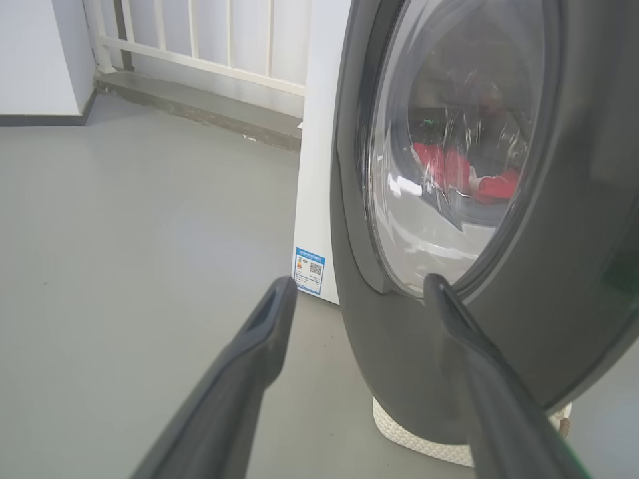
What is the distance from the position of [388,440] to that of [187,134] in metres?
1.230

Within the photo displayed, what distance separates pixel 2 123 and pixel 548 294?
1747 mm

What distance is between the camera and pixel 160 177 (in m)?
1.047

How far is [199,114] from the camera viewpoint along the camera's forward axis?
1329 millimetres

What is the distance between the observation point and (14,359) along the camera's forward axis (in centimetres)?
56.0

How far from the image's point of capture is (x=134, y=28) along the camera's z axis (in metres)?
1.262

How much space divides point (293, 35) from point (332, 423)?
111.7 cm

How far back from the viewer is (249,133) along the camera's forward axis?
1.284m

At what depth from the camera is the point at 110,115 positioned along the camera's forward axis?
1.373 meters

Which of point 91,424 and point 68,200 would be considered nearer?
point 91,424

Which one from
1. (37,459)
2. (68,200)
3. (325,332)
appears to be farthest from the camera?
(68,200)

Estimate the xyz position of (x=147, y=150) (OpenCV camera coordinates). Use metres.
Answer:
(-0.588, -0.308, 1.175)

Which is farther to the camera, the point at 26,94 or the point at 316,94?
the point at 26,94

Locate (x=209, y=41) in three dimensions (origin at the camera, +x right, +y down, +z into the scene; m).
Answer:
(-0.395, -0.712, 1.187)

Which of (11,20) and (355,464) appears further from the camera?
(11,20)

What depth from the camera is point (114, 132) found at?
49.75 inches

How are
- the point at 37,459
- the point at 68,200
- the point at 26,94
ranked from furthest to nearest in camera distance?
1. the point at 26,94
2. the point at 68,200
3. the point at 37,459

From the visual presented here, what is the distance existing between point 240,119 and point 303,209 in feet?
2.682

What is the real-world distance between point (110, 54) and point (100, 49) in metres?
0.037

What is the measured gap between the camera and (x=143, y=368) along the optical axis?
0.580 metres

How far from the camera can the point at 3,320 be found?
2.009 feet

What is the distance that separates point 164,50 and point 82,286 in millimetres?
969

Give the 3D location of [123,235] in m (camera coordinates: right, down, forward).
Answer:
(-0.468, -0.011, 0.833)
